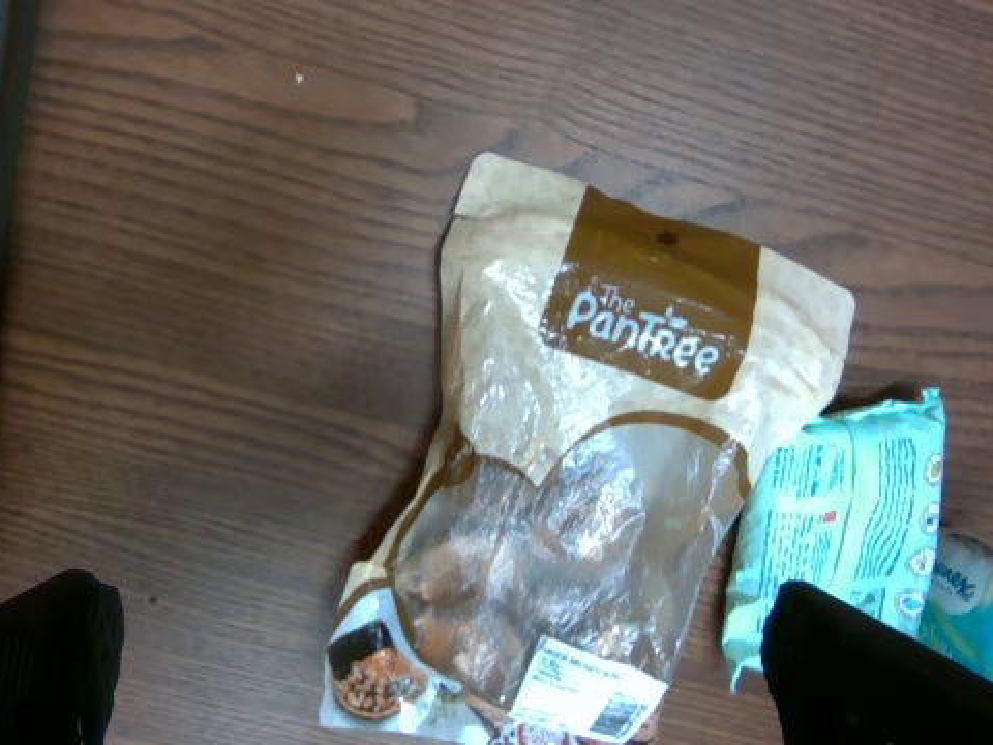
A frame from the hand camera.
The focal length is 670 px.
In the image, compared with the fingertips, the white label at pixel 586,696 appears lower.
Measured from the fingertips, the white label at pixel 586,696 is 0.18 m away.
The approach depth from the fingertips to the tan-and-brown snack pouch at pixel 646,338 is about 0.14 m.
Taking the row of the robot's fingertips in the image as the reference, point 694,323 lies above it.
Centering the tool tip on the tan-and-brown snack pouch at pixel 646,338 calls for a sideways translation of 0.07 m to the right.
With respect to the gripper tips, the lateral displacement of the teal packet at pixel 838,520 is 0.16 m to the right.
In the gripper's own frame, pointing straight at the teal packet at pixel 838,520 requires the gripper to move down.
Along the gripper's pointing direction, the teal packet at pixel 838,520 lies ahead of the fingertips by 0.13 m.
